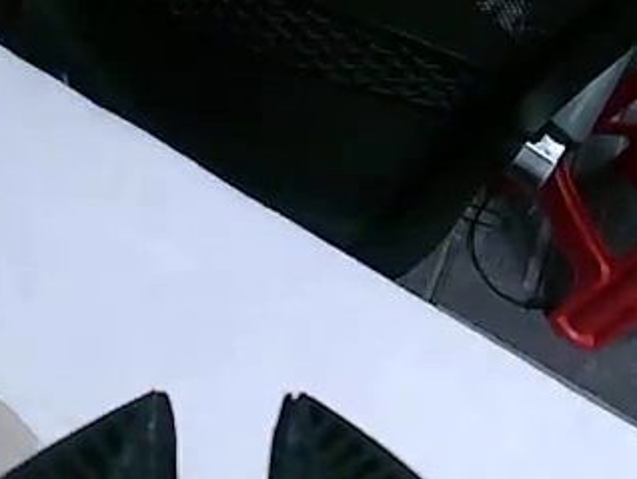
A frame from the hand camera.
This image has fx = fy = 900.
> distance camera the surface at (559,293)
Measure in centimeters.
It's 160.6 centimeters away.
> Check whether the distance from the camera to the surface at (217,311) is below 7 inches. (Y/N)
N
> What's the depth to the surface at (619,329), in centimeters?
About 153.7 centimeters.
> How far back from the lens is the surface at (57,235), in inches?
Depth: 15.1 inches.
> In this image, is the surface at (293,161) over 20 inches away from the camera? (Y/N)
Y
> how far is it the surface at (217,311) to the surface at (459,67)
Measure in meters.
Straight line: 0.369 meters.
